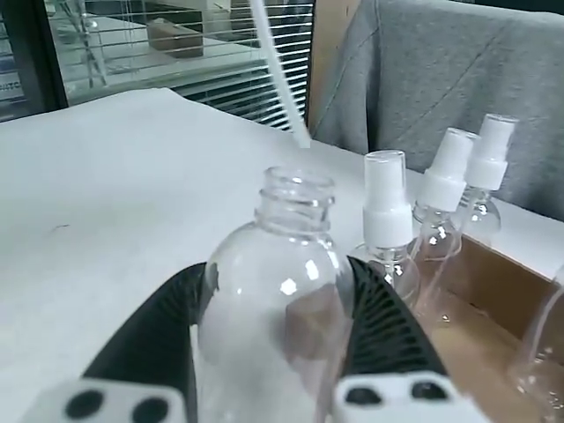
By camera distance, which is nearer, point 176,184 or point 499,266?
point 499,266

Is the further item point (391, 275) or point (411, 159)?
point (411, 159)

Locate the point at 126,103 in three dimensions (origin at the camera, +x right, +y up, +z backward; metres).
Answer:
(-0.272, 0.179, -0.659)

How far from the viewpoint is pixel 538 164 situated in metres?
0.393

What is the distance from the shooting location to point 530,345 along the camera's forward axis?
0.263 metres

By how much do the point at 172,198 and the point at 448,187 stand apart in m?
0.296

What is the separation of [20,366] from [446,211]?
26.7cm

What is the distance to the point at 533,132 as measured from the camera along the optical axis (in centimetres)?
37.9

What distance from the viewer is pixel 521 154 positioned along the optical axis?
0.395 meters

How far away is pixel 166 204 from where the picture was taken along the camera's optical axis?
0.407 meters

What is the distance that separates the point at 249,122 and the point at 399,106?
0.242m

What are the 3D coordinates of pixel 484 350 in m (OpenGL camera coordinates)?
(0.130, -0.093, -0.269)

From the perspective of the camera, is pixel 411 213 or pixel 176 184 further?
pixel 176 184

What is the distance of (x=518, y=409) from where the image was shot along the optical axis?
23.4 centimetres

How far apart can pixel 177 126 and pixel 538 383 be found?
522mm

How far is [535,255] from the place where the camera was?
1.188ft

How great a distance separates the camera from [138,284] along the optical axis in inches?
12.16
